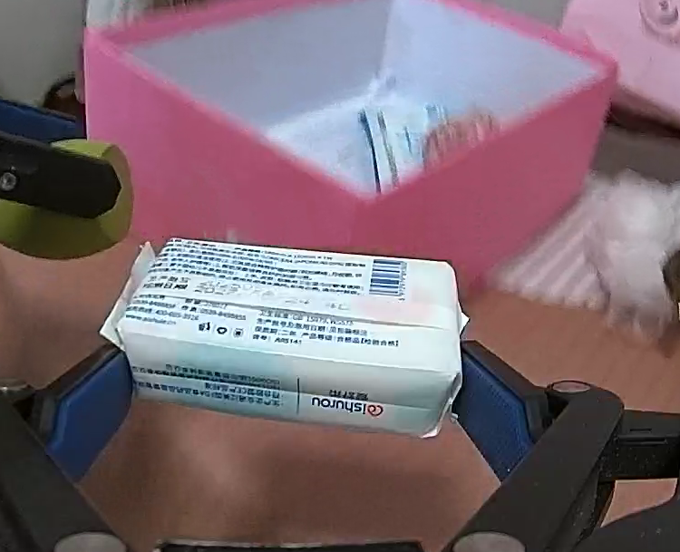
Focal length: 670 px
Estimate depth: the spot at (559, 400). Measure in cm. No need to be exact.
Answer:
approx. 10 centimeters
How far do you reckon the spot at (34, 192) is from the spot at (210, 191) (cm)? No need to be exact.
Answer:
approx. 13 centimeters
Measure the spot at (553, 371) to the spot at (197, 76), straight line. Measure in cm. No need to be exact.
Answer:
approx. 27 centimeters
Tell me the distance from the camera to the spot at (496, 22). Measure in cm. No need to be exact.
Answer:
approx. 46 centimeters
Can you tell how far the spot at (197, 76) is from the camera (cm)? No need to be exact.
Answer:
approx. 40 centimeters
